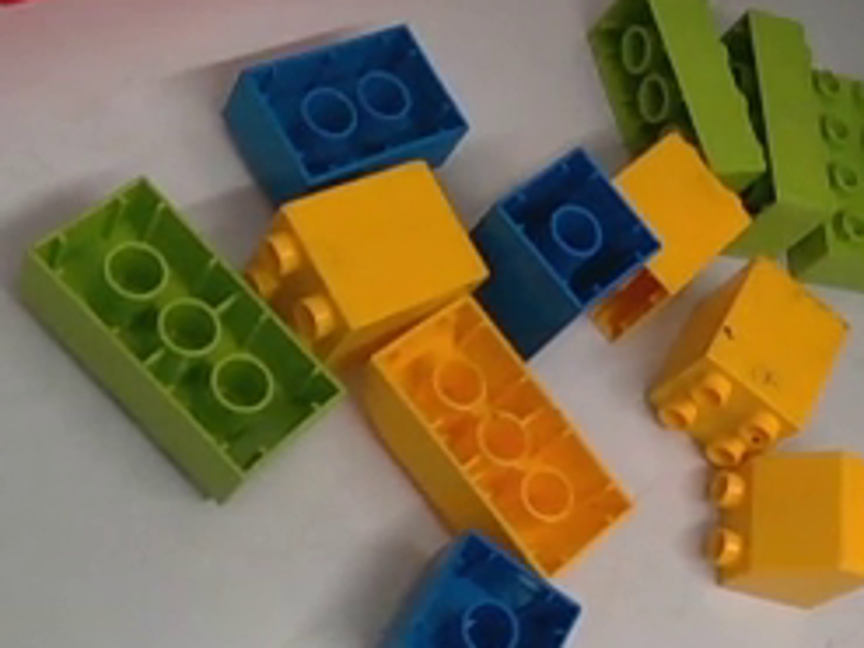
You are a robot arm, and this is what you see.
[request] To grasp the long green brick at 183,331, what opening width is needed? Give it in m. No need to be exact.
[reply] 0.04 meters or so.
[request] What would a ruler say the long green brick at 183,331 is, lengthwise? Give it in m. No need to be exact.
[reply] Approximately 0.06 meters.
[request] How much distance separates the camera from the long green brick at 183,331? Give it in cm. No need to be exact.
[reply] Approximately 29 centimeters.
